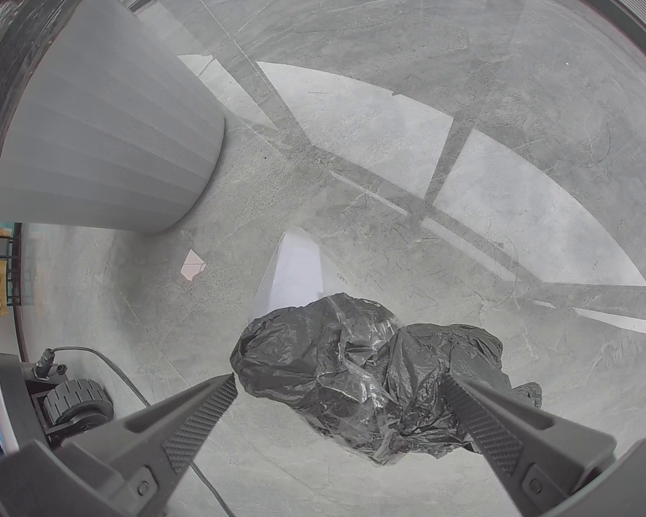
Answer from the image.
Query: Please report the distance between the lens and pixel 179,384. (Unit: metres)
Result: 0.211 m
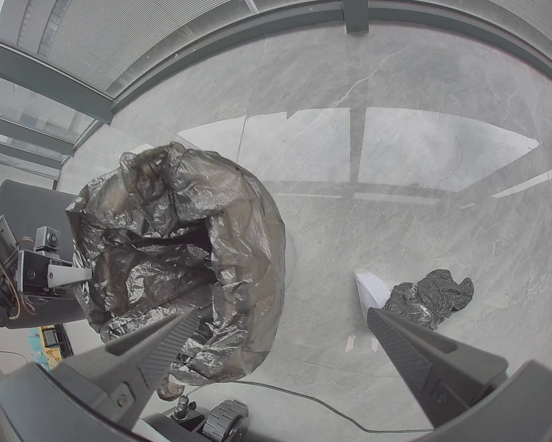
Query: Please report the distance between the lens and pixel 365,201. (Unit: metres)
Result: 0.308 m
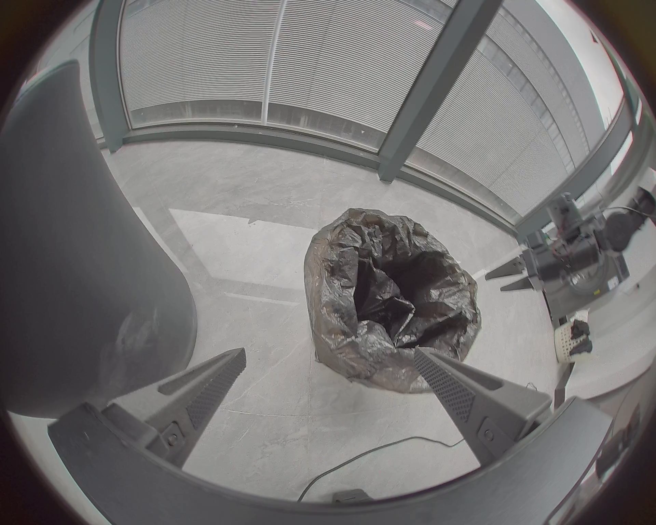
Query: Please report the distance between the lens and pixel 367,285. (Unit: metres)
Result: 0.233 m
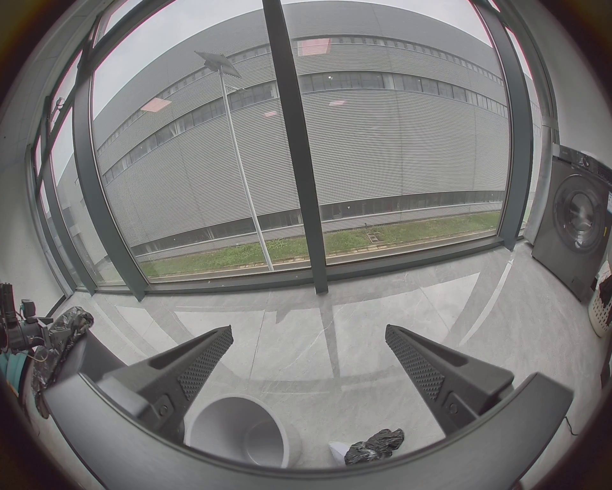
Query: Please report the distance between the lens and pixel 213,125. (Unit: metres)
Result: 0.570 m
